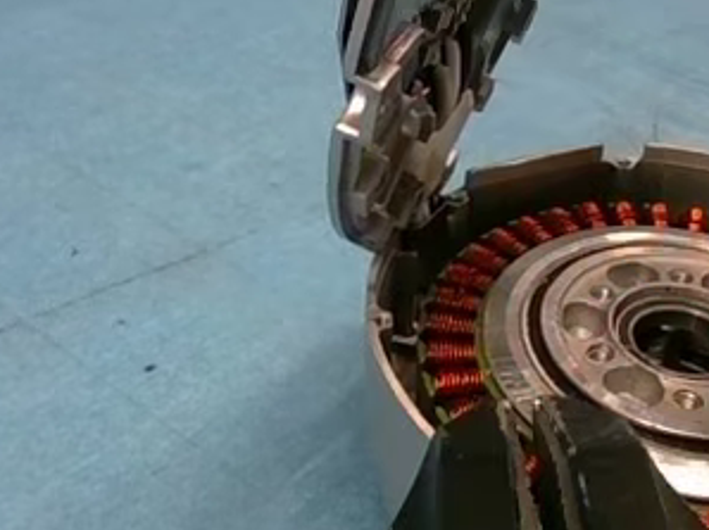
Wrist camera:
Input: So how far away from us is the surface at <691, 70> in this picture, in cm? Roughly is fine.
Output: Estimated at 28 centimeters.
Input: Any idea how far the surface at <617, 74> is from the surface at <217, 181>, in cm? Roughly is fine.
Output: It's about 13 centimeters.
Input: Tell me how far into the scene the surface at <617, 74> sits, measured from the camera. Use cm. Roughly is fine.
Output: Close to 27 centimeters.
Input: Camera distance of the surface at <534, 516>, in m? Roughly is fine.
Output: That's 0.08 meters.
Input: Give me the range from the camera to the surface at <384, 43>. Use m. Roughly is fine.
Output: Somewhere near 0.10 meters.
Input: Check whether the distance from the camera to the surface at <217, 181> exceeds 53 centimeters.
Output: No.
